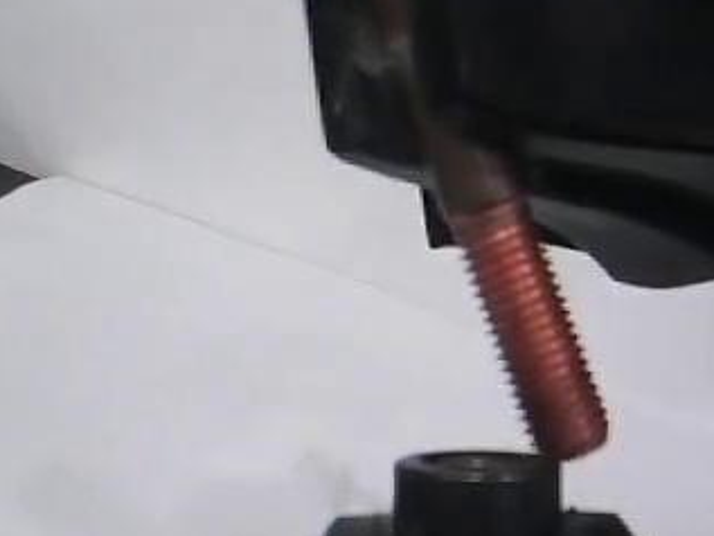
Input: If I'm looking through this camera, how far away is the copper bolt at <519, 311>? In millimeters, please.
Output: 136
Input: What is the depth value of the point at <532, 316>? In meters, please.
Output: 0.135
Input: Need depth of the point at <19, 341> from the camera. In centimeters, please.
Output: 59.7
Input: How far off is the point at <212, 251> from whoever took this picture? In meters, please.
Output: 0.721
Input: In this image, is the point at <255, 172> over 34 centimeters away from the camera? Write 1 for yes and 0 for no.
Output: 1
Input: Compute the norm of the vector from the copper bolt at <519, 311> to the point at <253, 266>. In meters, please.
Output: 0.585
